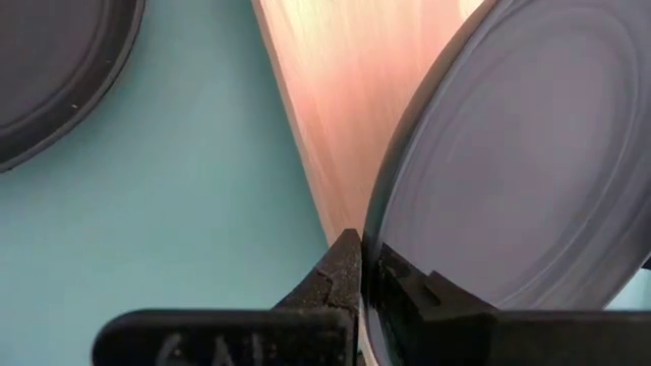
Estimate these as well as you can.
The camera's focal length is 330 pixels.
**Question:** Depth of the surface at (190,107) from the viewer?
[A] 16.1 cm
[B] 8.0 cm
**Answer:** A

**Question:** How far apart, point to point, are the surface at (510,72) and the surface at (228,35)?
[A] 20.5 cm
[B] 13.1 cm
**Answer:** B

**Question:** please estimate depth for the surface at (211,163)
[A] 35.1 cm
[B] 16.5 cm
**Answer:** B

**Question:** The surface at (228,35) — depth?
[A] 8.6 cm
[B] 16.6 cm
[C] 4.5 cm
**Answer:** B

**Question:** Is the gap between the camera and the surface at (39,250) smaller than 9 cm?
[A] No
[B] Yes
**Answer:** A

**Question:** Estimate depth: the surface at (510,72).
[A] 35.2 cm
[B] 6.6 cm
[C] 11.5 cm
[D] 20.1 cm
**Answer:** C

